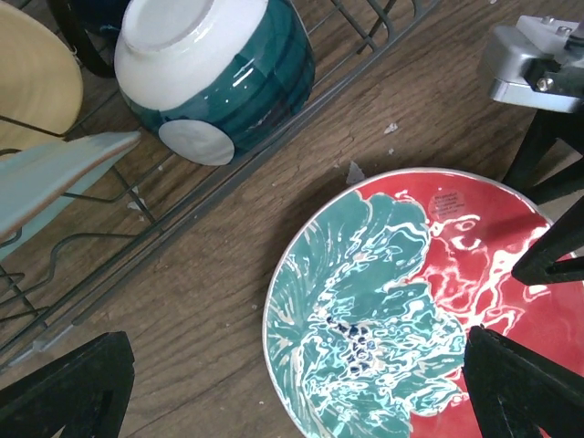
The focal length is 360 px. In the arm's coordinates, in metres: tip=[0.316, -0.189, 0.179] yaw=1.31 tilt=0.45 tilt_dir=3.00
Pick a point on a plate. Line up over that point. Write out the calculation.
Plate: pixel (400, 265)
Going straight down, the gripper lands at: (310, 274)
Gap right in the picture ≈ 0.063 m
Gap up in the picture ≈ 0.004 m
Picture right, in the arm's axes = (cos(yaw), sin(yaw)) = (cos(1.31), sin(1.31)) = (0.258, 0.966)
Picture up, in the arm's axes = (-sin(yaw), cos(yaw)) = (-0.966, 0.258)
Move = gap right × picture right + gap up × picture up = 0.063 × (0.258, 0.966) + 0.004 × (-0.966, 0.258) = (0.012, 0.062) m
Target = tip + move = (0.316, -0.189) + (0.012, 0.062) = (0.328, -0.127) m
Length of the move = √(0.012² + 0.062²) = 0.063 m
Lined up before the move (within 0.02 m)? 0.063 ≥ 0.02, so no
